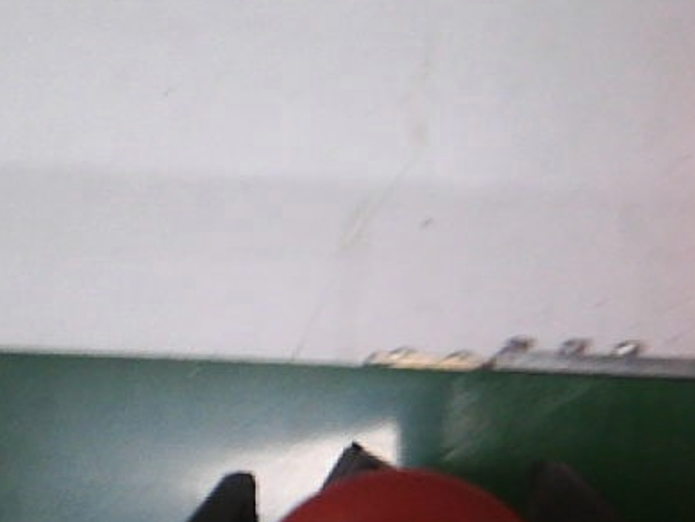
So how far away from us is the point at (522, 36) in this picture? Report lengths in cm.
31.9 cm

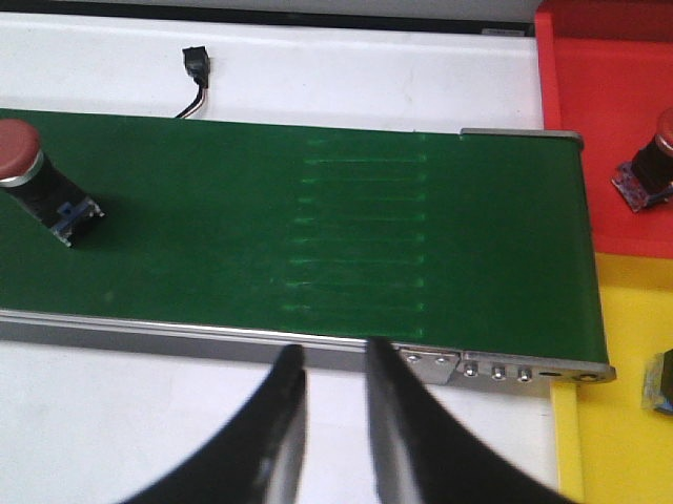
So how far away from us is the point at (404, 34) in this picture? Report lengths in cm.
49.0 cm

